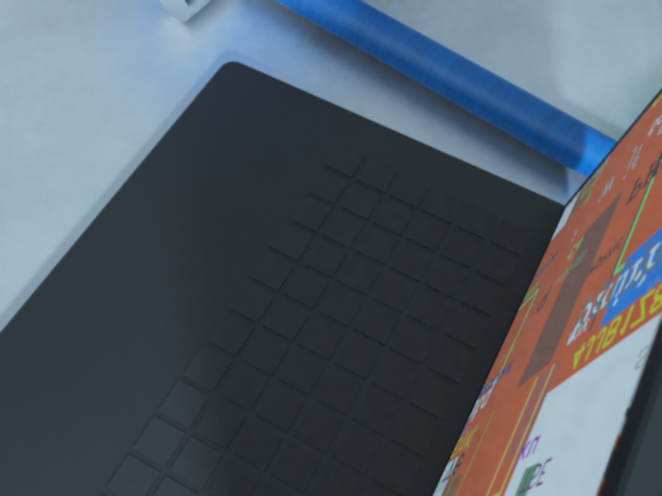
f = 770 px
- depth of the point at [65, 94]: 439 mm.
- which nearer the point at [97, 163] or the point at [527, 402]: The point at [527, 402].
- range to the point at [575, 16]: 482 mm.
- sensor-to-point at [462, 236] distance: 385 mm.
